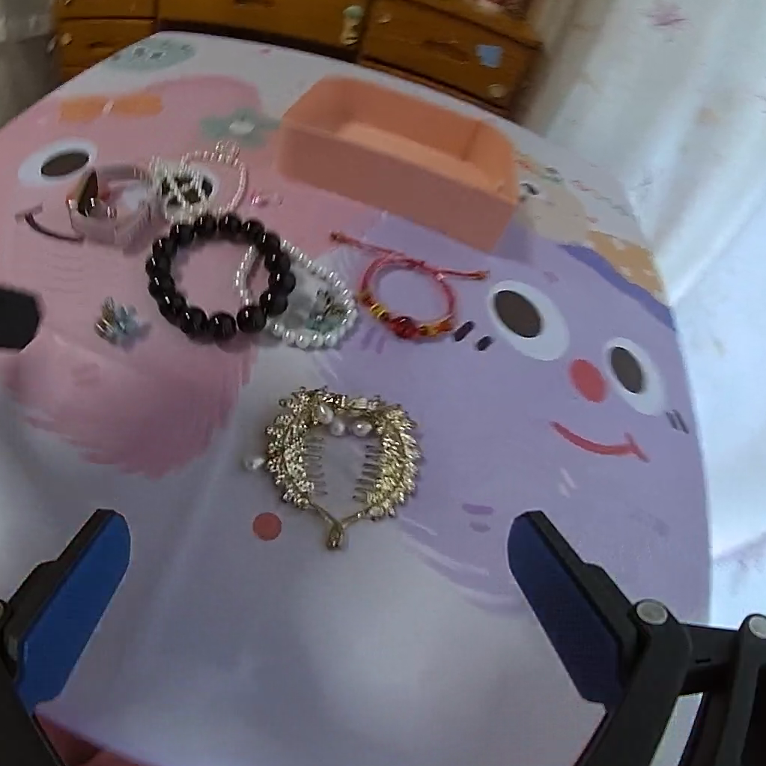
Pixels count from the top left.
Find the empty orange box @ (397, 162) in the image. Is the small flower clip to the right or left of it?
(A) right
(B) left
B
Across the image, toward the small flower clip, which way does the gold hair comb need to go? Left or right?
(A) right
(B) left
B
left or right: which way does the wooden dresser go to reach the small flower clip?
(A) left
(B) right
A
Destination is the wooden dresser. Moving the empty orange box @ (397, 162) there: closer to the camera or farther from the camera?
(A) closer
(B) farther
B
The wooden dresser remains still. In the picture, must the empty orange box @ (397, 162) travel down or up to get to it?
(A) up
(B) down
A
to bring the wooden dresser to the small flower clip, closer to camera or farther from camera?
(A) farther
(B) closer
B
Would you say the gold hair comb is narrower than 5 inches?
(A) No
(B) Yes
B
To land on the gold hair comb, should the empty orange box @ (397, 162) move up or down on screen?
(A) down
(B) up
A
